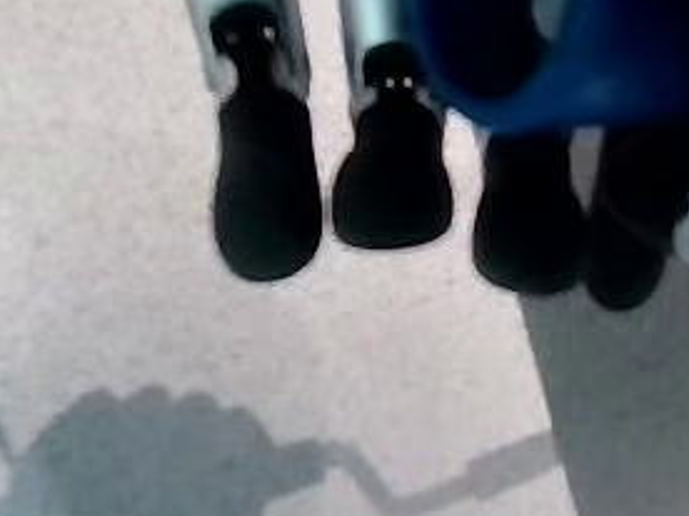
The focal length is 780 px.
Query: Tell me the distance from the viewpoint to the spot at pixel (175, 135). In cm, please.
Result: roughly 43.0 cm
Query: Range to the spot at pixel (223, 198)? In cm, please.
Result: roughly 11.9 cm
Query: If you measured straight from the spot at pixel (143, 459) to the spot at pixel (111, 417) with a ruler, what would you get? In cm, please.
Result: roughly 2.4 cm
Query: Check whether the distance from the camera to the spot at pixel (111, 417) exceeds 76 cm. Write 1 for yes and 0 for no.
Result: 0
